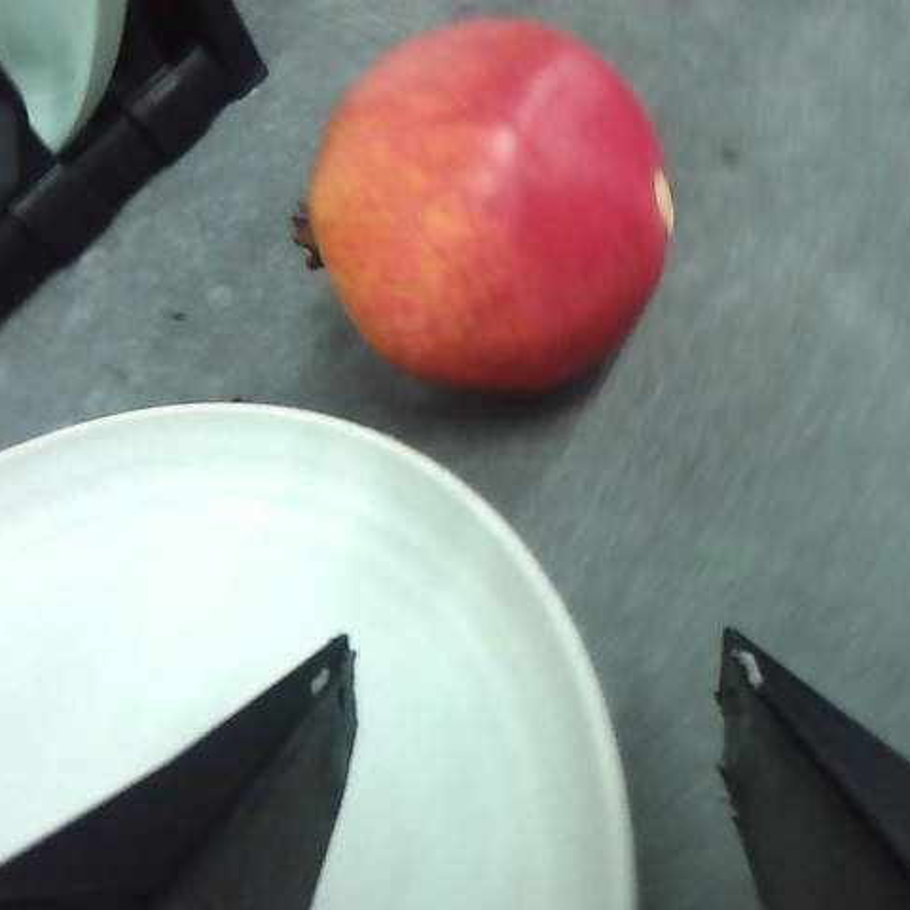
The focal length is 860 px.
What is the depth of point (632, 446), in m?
0.208
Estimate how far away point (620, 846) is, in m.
0.143
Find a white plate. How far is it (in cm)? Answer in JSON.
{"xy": [118, 577], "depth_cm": 20.7}
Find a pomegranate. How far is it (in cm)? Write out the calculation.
Position in the image: (484, 218)
Edges: (408, 370), (574, 40)
Span in pixels = √((574 − 408)² + (370 − 40)²) = 369 px
Real span ≈ 7.9 cm
Distance = focal length × real span ÷ span in pixels = 860 × 7.9 ÷ 369 = 18.4 cm
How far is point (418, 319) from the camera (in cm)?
17.9
